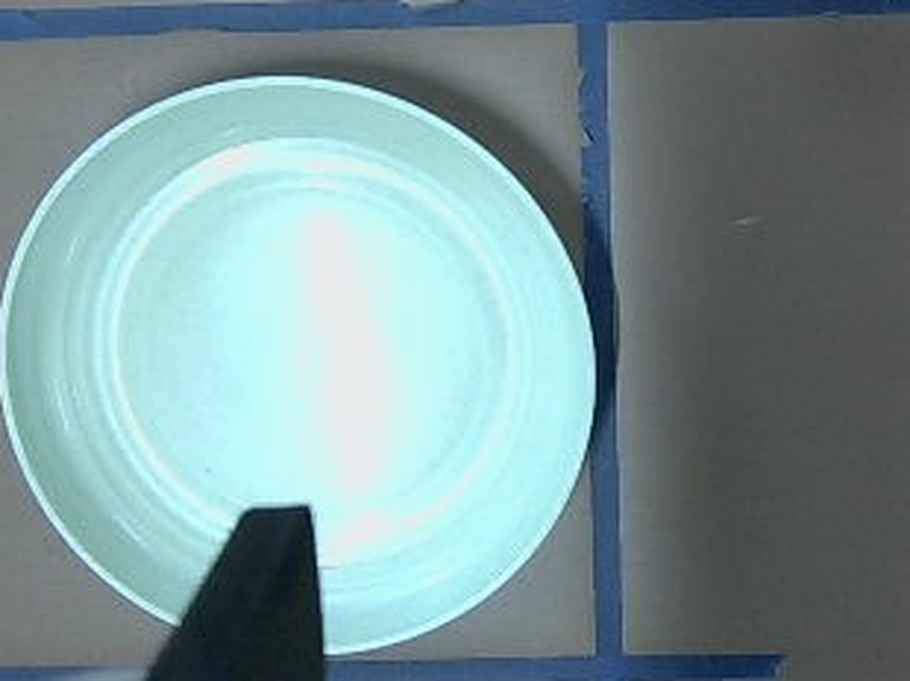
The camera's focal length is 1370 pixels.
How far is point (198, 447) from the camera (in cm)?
47.5
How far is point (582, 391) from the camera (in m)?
0.456
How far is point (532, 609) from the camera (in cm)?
49.2
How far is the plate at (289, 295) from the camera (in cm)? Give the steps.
True size ≈ 19.7 cm
Edge pixels: (5, 303), (590, 416)
Size in the image = √((590 − 5)² + (416 − 303)²) = 596 px
Depth = focal length × true size / size in the image = 1370 × 19.7 / 596 = 45.3 cm
